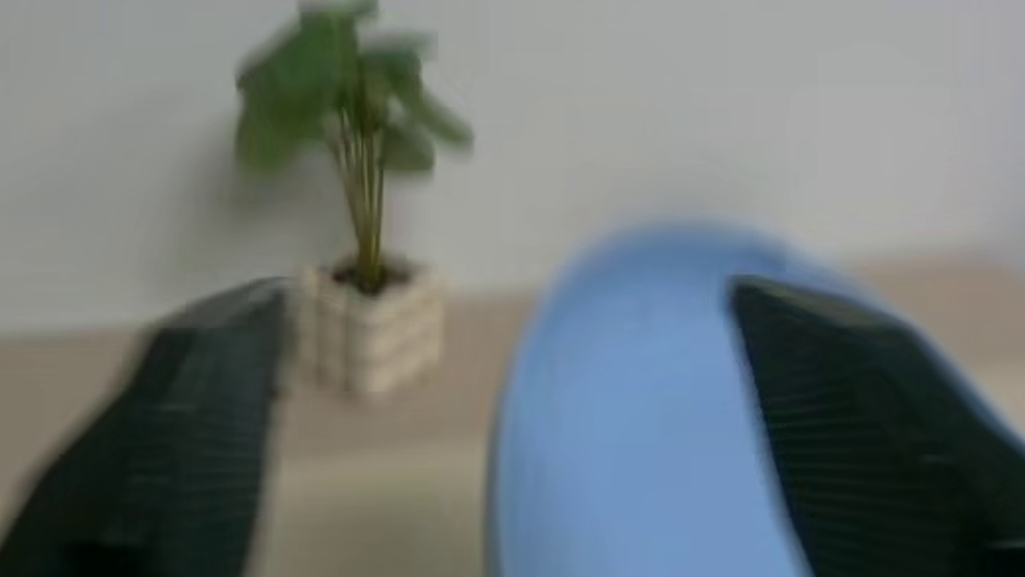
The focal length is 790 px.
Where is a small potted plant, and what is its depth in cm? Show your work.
Pixel: (334, 85)
Endpoints: (314, 2), (417, 375)
Size in the image = sqrt((417 - 314)^2 + (375 - 2)^2) = 387 px
Real size: about 27.9 cm
Distance from the camera = focal length * real size / size in the image = 790 * 27.9 / 387 = 57.0 cm
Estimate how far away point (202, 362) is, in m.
0.074
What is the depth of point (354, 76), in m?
0.529
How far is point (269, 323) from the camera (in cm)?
9.3
